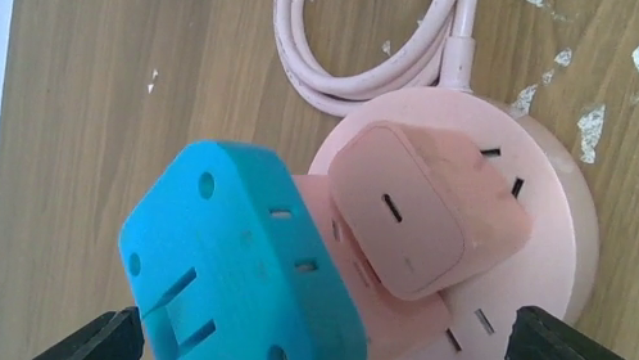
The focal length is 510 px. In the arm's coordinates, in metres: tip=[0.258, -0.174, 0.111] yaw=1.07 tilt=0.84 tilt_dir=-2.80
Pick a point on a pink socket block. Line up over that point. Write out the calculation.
Pink socket block: pixel (431, 212)
Where the gripper would land: (321, 340)
Gap right in the picture ~ 0.007 m
Gap up in the picture ~ 0.023 m
Picture right, in the arm's axes = (cos(yaw), sin(yaw)) = (cos(1.07), sin(1.07)) = (0.480, 0.877)
Picture up, in the arm's axes = (-sin(yaw), cos(yaw)) = (-0.877, 0.480)
Move = gap right * picture right + gap up * picture up = 0.007 * (0.480, 0.877) + 0.023 * (-0.877, 0.480) = (-0.017, 0.017) m
New position = tip + move = (0.258, -0.174) + (-0.017, 0.017) = (0.241, -0.157) m
Distance to move = sqrt((-0.017)**2 + 0.017**2) = 0.024 m
Lined up before moving (within 0.02 m)? 0.024 >= 0.02, so no
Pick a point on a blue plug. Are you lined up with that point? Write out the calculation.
Blue plug: pixel (255, 331)
Where the gripper would land: (321, 340)
Gap right in the picture ~ -0.013 m
Gap up in the picture ~ 0.001 m
Picture right, in the arm's axes = (cos(yaw), sin(yaw)) = (cos(1.07), sin(1.07)) = (0.480, 0.877)
Picture up, in the arm's axes = (-sin(yaw), cos(yaw)) = (-0.877, 0.480)
Move = gap right * picture right + gap up * picture up = -0.013 * (0.480, 0.877) + 0.001 * (-0.877, 0.480) = (-0.007, -0.011) m
New position = tip + move = (0.258, -0.174) + (-0.007, -0.011) = (0.251, -0.185) m
Distance to move = sqrt((-0.007)**2 + (-0.011)**2) = 0.013 m
Lined up (within 0.02 m)? 0.013 < 0.02, so yes
